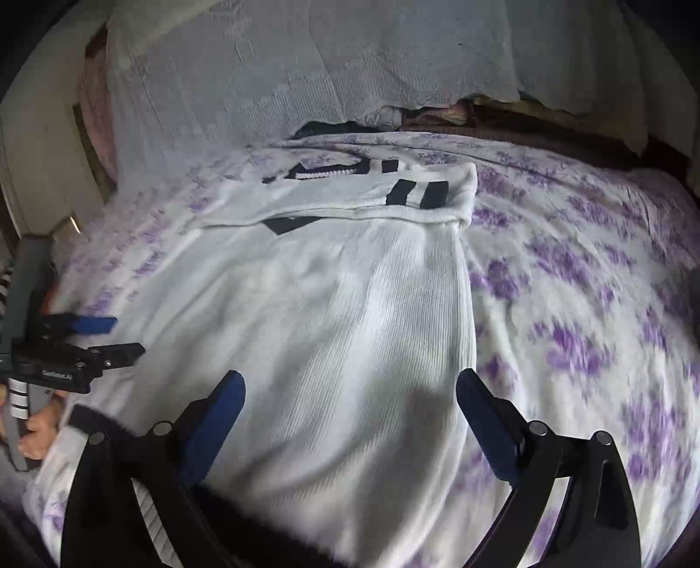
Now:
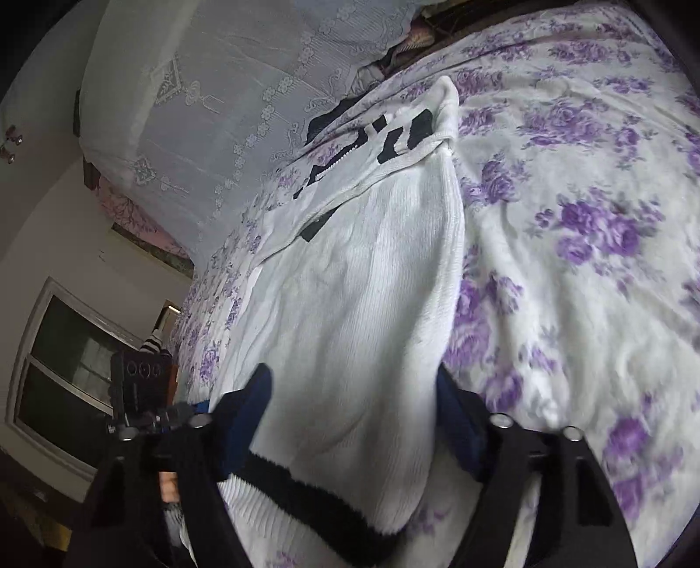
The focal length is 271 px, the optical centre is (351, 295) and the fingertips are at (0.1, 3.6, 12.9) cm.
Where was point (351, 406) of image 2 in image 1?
[330, 446]
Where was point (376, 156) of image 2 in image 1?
[384, 194]
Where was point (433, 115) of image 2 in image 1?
[450, 189]
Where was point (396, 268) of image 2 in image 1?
[392, 313]
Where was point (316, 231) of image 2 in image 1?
[290, 229]
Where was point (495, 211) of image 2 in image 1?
[501, 306]
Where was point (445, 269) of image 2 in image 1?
[459, 339]
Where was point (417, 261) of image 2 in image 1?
[419, 316]
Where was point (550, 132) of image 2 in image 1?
[550, 262]
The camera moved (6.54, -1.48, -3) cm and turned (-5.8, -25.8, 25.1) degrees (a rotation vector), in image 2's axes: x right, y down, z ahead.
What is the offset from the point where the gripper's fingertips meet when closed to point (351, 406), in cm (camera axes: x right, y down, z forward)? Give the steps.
Same point in image 1: (330, 446)
Lens distortion: large, but it has little effect on this depth
Corrected for the turn = (330, 446) rotated by (5.8, 25.8, -25.1) degrees = (519, 395)
Shift in x = 519 - 351 = 168 px
Pixels from centre = 519 - 351 = 168 px
Depth = (focal length * move right - pixels from centre * move ahead) / shift = (271 * 6.54 - 168 * (-3)) / 168 = (1772.34 - (-504)) / 168 = 2276.34 / 168 = 13.5 cm
Right of the camera ~ 0.0 cm
Down from the camera ~ 5.9 cm
From the fingertips = (right, down, depth) - fingertips = (0.0, 5.9, 13.5) - (0.1, 3.6, 12.9) = (-0.1, 2.3, 0.6) cm
Is that point where the fingertips would close? no
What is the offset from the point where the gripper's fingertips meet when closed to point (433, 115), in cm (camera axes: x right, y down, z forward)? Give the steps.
Same point in image 1: (450, 189)
Lens distortion: too large to triangulate
Depth by eye ~ 23.1 cm
Right of the camera ~ 8.7 cm
Down from the camera ~ -19.3 cm
From the fingertips = (right, down, depth) - fingertips = (8.7, -19.3, 23.1) - (0.1, 3.6, 12.9) = (8.6, -22.9, 10.2) cm
Is that point where the fingertips would close? no
